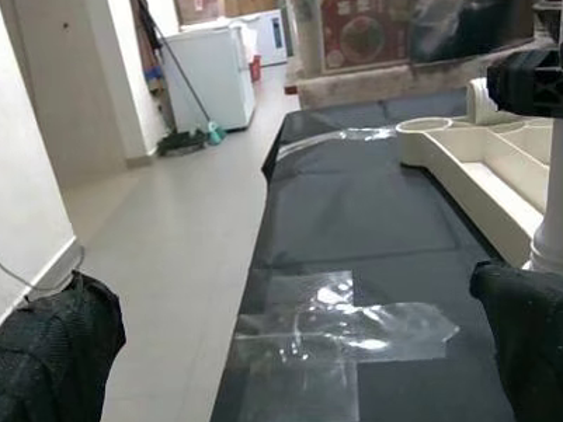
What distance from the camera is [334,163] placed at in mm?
601

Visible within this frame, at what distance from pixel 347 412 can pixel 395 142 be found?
42.9 centimetres

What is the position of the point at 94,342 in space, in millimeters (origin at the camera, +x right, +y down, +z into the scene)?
(-29, 20, 84)

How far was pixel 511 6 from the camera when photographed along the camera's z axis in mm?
1139

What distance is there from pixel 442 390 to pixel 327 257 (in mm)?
158

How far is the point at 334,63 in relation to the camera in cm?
117.8

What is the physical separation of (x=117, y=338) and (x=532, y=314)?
0.068 metres

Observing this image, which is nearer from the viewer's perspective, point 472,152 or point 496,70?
point 496,70

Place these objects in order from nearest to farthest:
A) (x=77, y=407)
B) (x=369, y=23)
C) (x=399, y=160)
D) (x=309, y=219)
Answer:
1. (x=77, y=407)
2. (x=309, y=219)
3. (x=399, y=160)
4. (x=369, y=23)

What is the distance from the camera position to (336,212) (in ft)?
1.545

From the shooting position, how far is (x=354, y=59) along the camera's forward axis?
1.172 meters

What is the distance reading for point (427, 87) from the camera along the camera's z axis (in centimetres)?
111.1

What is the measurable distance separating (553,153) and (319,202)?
0.258 metres

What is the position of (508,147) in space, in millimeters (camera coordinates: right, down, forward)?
(187, -52, 479)

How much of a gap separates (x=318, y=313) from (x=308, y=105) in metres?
0.866

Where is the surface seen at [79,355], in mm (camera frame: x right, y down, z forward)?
(-29, 21, 79)

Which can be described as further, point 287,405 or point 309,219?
point 309,219

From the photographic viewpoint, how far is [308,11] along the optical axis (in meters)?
1.170

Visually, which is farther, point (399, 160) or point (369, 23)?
point (369, 23)

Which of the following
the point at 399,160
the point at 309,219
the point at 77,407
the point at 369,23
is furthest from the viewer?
the point at 369,23

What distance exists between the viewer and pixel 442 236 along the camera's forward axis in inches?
15.65

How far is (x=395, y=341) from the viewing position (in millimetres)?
289

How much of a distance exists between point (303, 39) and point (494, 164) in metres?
0.772
